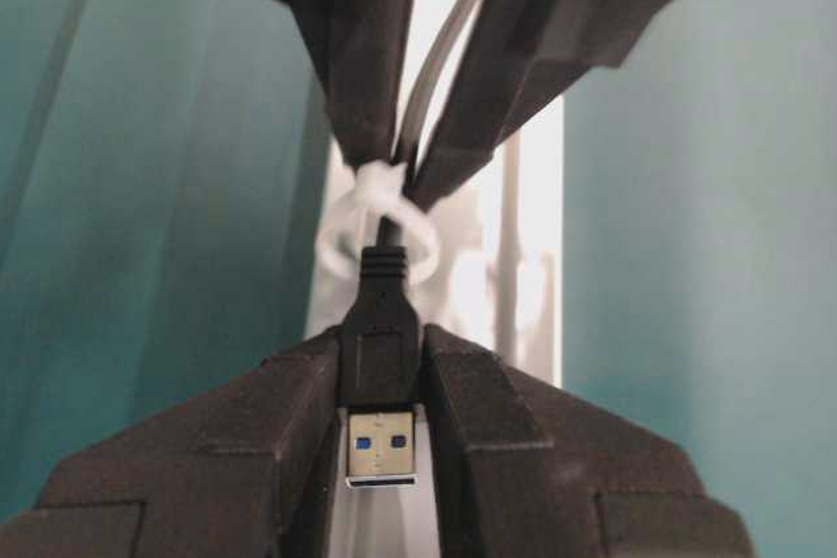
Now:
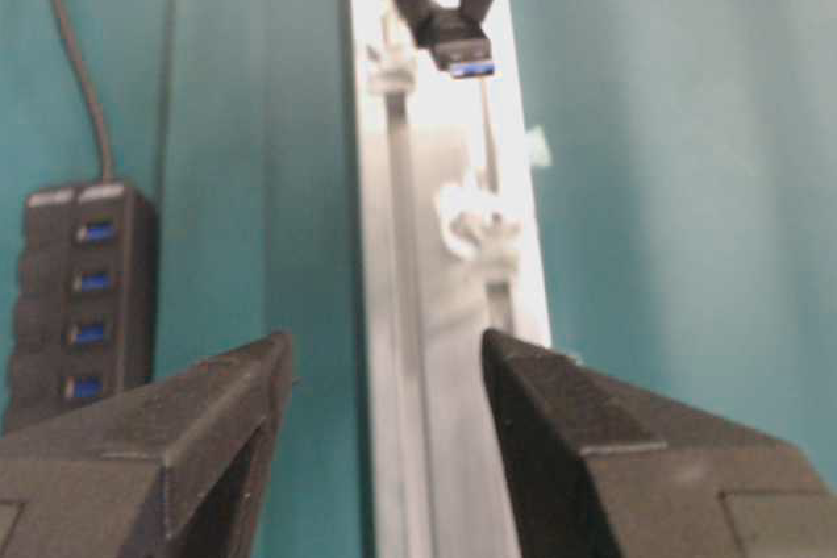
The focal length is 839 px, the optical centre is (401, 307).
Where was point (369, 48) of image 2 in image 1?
[346, 242]
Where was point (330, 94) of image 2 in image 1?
[269, 270]
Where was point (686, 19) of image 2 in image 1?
[795, 282]
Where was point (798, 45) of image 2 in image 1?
out of view
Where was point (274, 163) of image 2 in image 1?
[157, 365]
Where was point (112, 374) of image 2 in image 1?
out of view
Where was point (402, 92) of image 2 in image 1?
hidden
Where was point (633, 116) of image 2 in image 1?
[707, 417]
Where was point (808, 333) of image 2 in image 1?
out of view
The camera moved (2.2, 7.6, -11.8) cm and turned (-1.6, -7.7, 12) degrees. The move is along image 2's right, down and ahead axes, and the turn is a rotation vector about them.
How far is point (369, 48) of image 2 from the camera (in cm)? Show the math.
Same point in image 1: (346, 242)
Lens distortion: small
Without the rotation = (346, 242) rotated by (1.6, 7.7, -12) degrees = (443, 220)
Disparity in y = 220 − 48 = 172 px
Pixels from centre = 220 − 307 = -87 px
Depth = (focal length × move down − pixels from centre × move ahead) / disparity = (839 × 7.6 − (-87) × (-11.8)) / 172 = (6376.4 − 1026.6) / 172 = 5349.8 / 172 = 31.1 cm
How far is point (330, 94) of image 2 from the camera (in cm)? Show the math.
Same point in image 1: (269, 270)
Lens distortion: small
Without the rotation = (269, 270) rotated by (1.6, 7.7, -12) degrees = (375, 263)
Disparity in y = 263 − 94 = 169 px
Pixels from centre = 263 − 307 = -44 px
Depth = (focal length × move down − pixels from centre × move ahead) / disparity = (839 × 7.6 − (-44) × (-11.8)) / 169 = (6376.4 − 519.2) / 169 = 5857.2 / 169 = 34.7 cm
